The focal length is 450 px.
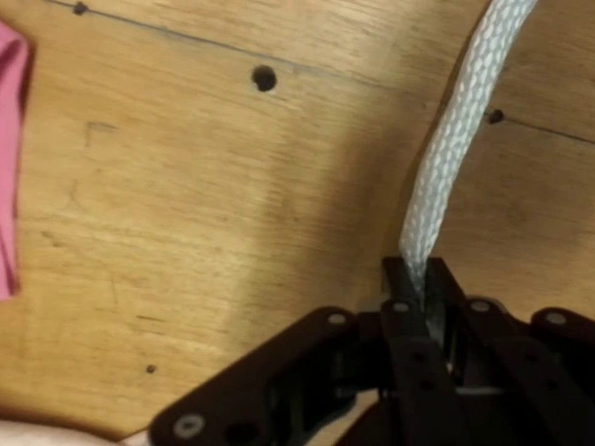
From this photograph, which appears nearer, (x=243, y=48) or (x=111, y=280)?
(x=243, y=48)

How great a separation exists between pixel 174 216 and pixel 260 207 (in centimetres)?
3.5

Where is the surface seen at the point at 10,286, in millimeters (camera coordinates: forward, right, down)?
(197, -118, 26)

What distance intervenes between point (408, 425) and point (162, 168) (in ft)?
0.474

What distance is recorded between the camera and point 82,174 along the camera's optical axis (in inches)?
7.43

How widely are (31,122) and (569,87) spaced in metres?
0.209

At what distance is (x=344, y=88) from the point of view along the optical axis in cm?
17.5

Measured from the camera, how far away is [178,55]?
0.176 metres

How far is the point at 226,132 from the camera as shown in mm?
181

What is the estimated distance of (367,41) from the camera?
0.558ft

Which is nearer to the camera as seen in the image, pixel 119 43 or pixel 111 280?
pixel 119 43

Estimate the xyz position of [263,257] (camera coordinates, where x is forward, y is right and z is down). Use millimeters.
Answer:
(193, -14, 15)

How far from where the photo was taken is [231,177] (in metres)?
0.186

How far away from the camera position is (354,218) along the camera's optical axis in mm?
187

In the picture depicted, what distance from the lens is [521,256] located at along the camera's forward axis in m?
0.186

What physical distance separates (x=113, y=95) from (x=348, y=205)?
0.101 meters

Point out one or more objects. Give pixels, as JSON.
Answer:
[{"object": "white cord", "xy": [460, 131]}]

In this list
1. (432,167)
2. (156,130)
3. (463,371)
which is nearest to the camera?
(463,371)
